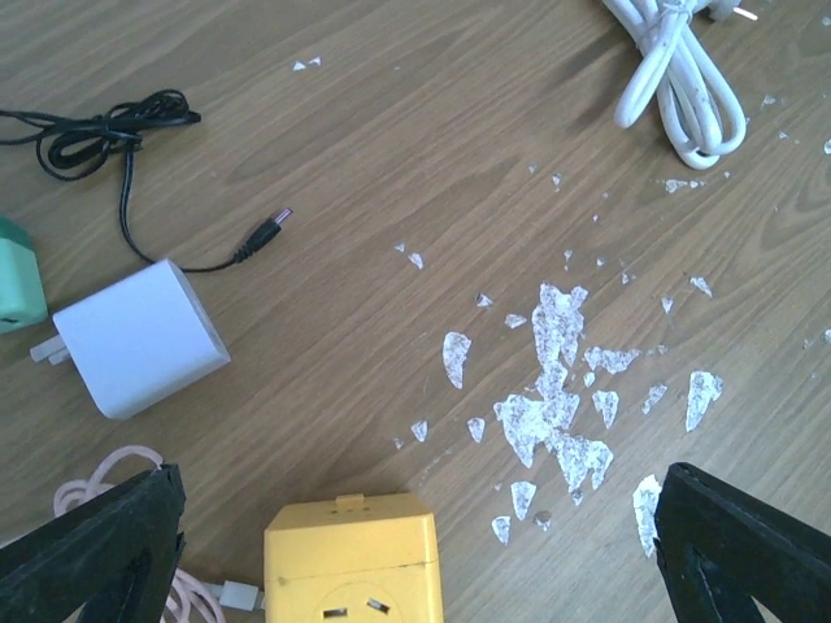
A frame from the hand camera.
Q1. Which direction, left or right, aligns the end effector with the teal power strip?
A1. Left.

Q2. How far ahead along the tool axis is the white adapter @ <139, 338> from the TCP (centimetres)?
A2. 11.1cm.

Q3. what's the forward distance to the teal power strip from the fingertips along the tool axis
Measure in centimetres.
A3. 12.5cm.

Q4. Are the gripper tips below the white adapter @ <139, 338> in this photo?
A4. Yes.

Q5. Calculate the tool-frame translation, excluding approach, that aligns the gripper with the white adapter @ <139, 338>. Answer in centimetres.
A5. Left: 11.2cm; down: 2.5cm.

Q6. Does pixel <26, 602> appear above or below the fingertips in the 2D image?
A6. Below.

